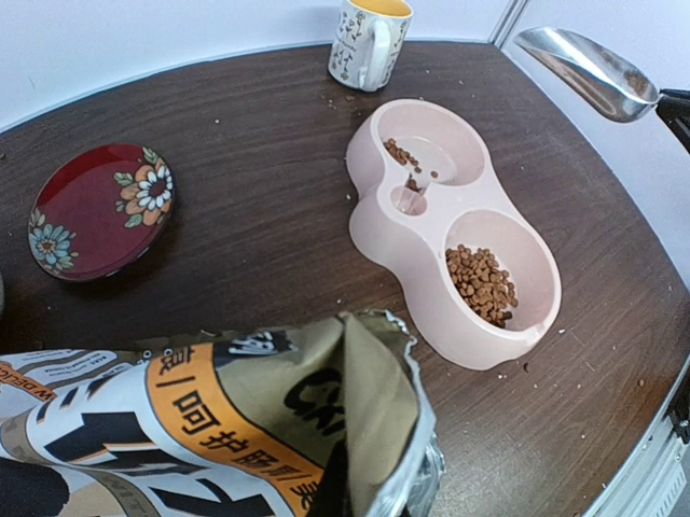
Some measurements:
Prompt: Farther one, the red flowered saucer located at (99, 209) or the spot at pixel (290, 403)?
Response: The red flowered saucer located at (99, 209).

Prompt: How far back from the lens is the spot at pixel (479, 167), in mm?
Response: About 369 mm.

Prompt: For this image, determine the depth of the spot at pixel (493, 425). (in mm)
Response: About 289 mm.

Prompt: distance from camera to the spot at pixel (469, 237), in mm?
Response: About 357 mm.

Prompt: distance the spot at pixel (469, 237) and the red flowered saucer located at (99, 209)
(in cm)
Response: About 37.0 cm.

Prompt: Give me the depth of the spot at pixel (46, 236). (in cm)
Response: About 25.8 cm.

